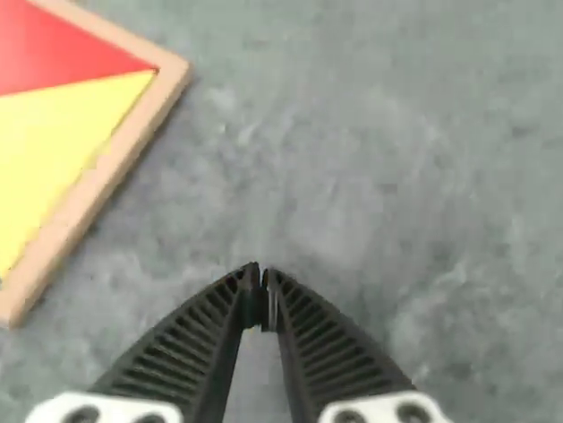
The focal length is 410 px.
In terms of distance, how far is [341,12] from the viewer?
0.214 m

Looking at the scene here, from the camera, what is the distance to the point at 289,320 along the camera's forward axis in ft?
0.341

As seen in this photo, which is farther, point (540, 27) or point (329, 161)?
point (540, 27)

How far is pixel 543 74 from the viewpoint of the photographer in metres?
0.220

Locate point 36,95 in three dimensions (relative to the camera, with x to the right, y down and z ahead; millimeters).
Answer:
(-96, -45, 159)

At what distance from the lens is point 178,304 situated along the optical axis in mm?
153

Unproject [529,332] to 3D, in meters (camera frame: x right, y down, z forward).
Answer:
(0.102, 0.050, 0.169)

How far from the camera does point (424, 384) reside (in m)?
0.156

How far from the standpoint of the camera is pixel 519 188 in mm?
193

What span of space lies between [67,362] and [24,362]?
0.046 ft

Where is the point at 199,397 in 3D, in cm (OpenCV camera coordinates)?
(-1.6, 3.6, 8.0)

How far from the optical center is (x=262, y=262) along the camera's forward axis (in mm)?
163

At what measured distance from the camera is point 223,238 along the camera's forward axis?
0.164 m

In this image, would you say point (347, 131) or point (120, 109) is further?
point (347, 131)

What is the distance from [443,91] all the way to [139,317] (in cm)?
17.6

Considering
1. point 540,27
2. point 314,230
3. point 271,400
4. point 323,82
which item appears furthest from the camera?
point 540,27

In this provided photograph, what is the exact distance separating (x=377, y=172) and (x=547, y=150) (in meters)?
0.091

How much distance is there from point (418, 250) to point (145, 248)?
4.43 inches

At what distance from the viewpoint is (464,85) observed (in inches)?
8.29

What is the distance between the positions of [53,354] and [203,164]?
8.9 cm

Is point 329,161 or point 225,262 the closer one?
point 225,262

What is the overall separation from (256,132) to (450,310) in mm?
111

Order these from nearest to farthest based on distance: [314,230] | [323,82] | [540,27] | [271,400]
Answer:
[271,400] → [314,230] → [323,82] → [540,27]
